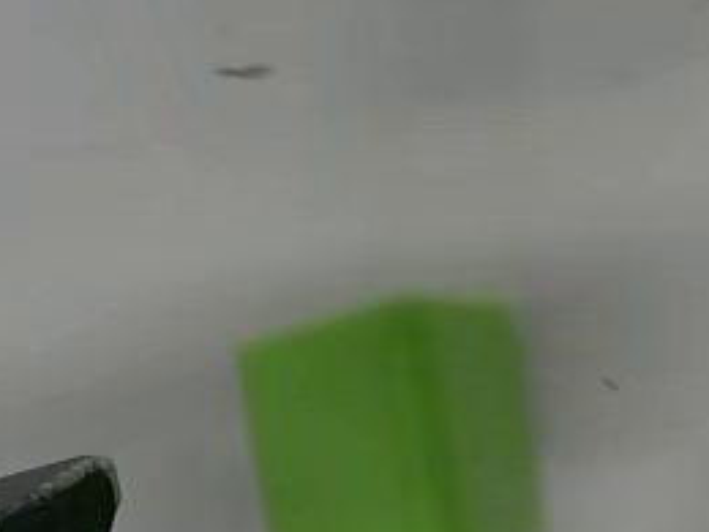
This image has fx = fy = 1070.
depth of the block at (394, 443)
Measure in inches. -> 4.8 inches
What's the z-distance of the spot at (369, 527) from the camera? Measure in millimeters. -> 120 millimeters
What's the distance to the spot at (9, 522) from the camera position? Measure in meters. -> 0.076 meters
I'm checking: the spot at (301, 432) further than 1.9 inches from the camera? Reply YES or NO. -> YES
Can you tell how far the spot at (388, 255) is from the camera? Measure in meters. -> 0.127 meters
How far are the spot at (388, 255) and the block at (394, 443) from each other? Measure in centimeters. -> 2.2 centimeters
